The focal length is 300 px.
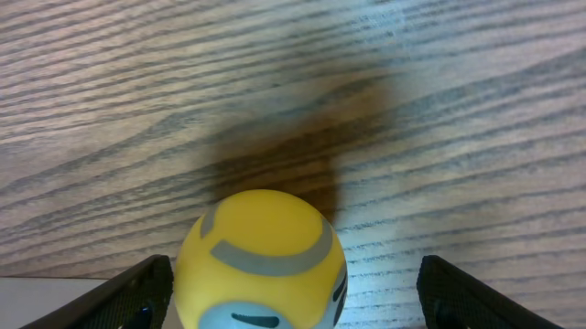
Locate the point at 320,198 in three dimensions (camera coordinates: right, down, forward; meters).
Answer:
(0.012, 0.015, 0.125)

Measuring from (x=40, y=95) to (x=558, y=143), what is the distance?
21.3 centimetres

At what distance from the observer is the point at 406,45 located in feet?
0.342

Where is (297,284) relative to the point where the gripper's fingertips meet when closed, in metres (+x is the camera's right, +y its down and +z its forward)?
(0.002, -0.002, -0.015)

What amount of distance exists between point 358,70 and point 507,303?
8.2cm

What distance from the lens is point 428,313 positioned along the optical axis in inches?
3.47

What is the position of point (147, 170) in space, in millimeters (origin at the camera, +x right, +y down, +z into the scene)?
(-65, 3, 136)

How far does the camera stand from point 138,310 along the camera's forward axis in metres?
0.079

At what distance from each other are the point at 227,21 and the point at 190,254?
8.5 centimetres

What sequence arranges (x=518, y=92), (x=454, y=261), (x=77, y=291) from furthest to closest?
1. (x=77, y=291)
2. (x=454, y=261)
3. (x=518, y=92)

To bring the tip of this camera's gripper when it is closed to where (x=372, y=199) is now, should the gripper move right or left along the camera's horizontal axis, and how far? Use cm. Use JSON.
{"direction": "right", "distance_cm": 3.4}

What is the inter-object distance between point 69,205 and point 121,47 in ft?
0.281

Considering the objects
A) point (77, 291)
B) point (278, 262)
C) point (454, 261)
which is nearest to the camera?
point (278, 262)

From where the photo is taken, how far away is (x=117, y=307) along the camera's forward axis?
0.068 metres

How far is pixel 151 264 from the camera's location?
0.085 metres

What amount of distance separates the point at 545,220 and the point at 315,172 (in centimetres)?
9.0

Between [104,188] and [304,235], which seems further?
[104,188]

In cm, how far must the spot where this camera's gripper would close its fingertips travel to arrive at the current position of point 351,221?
4.2

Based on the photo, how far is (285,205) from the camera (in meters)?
0.097

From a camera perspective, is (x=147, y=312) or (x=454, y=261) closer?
(x=147, y=312)

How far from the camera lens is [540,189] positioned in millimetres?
110

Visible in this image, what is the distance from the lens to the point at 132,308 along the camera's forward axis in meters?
0.075

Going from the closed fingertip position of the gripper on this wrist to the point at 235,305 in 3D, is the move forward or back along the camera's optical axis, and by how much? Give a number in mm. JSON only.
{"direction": "back", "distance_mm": 17}

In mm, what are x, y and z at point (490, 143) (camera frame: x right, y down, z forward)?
(73, -7, 108)

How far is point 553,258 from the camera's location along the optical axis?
11.6cm

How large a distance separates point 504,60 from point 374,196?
0.065 metres

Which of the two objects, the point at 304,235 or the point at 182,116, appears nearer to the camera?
the point at 304,235
